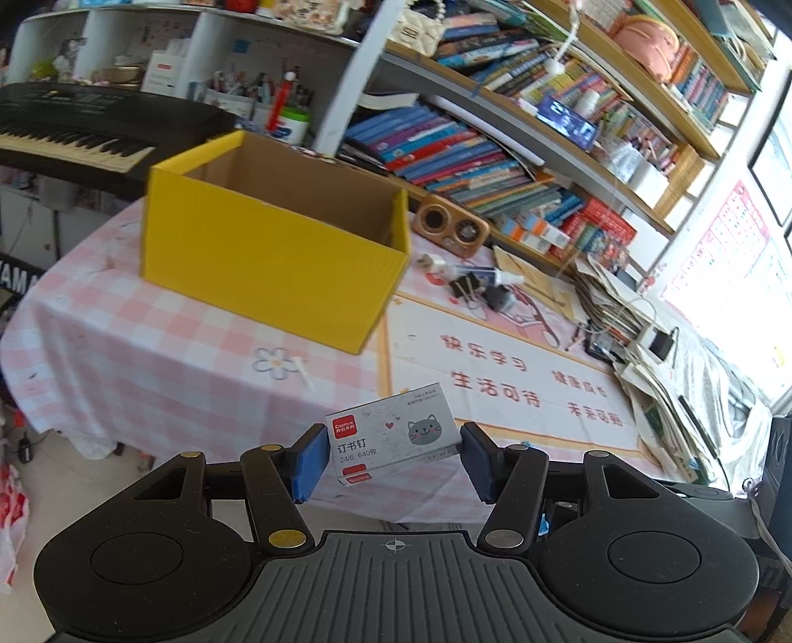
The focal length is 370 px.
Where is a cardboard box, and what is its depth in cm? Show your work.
Position in the image: (394, 434)
Edges: (382, 399), (402, 469)
Apparent span = √((402 - 382)² + (469 - 399)²) = 73 px
Real span ≈ 2.9 cm
Depth = focal length · real span / apparent span = 370 · 2.9 / 73 = 14.7 cm
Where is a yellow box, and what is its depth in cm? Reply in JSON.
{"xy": [295, 242], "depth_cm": 28.0}
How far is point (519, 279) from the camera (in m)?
0.560
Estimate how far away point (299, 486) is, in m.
0.098
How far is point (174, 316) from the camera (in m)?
0.287
